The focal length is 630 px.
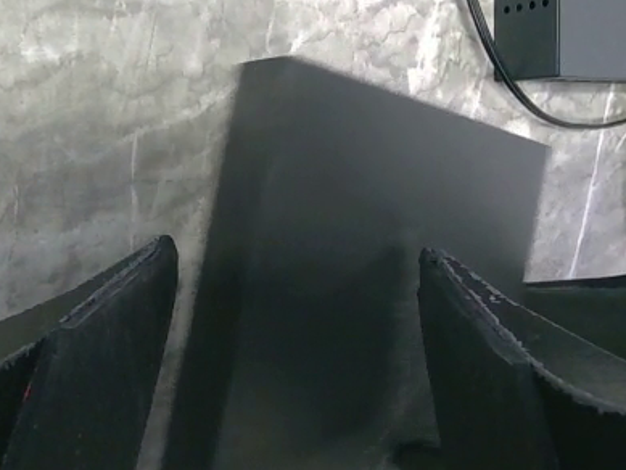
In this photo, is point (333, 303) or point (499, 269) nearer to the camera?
point (333, 303)

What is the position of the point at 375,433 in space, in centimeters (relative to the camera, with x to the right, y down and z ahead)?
(1.6, 5.2, 16.8)

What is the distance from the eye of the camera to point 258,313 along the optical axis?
14.3cm

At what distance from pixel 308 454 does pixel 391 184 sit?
69 millimetres

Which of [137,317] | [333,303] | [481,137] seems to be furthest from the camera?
[481,137]

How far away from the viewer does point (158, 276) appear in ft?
0.46

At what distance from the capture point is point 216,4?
5.95 inches

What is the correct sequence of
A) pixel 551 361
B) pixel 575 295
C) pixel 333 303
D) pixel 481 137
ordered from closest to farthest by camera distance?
pixel 551 361 < pixel 333 303 < pixel 481 137 < pixel 575 295

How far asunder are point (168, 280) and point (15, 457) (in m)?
0.07

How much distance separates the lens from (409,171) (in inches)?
6.32

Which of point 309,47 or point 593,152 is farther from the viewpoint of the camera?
point 593,152

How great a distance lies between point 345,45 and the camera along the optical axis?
0.17m

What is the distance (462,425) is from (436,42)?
4.98 inches

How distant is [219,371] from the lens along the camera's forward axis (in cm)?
14.6

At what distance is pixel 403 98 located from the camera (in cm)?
15.6

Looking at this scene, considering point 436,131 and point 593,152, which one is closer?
point 436,131

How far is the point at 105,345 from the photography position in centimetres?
10.7

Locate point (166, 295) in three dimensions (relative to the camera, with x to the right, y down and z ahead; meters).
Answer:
(-0.034, 0.014, 0.147)

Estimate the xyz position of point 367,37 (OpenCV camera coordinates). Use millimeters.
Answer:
(16, -57, 179)

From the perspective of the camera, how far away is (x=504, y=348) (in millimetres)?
89

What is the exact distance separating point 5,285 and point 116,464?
0.05 meters

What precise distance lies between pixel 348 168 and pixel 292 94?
2.3cm
